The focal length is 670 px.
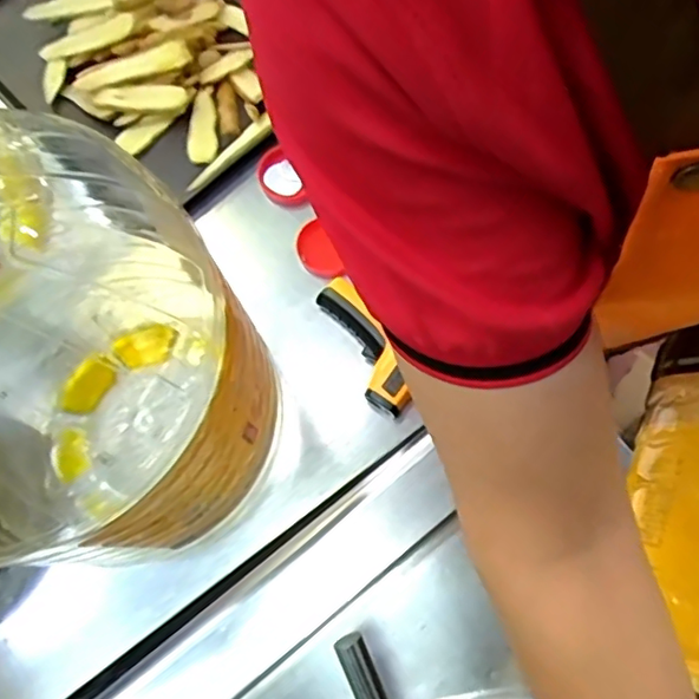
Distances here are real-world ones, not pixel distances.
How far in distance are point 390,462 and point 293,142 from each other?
0.490 m

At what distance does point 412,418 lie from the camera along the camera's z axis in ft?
2.313

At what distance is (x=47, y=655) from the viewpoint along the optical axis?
646 mm

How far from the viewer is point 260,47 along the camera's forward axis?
216mm

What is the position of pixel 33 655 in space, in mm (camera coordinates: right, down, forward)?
(-289, 281, 643)

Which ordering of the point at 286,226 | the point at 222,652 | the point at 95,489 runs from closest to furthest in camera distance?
the point at 222,652
the point at 95,489
the point at 286,226

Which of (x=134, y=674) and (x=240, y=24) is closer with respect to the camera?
(x=134, y=674)

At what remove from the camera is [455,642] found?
2.143ft

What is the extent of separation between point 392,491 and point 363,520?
0.039 metres

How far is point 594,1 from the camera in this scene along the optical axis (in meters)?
0.184

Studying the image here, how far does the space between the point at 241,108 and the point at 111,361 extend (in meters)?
0.321

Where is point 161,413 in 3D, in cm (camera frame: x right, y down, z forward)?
(-18.2, 6.2, 66.7)

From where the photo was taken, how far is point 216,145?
782 millimetres

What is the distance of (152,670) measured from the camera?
24.26 inches

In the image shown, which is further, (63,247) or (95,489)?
(95,489)

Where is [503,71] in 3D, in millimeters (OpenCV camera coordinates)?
(42, -76, 182)

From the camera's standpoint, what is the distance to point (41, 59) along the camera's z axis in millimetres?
804

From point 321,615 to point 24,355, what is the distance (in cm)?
37.4

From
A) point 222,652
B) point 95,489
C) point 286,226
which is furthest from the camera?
point 286,226

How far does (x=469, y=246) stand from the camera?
0.725ft

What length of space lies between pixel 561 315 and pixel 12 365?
58.0cm

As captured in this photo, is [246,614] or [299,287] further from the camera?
[299,287]

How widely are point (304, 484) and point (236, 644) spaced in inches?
6.23
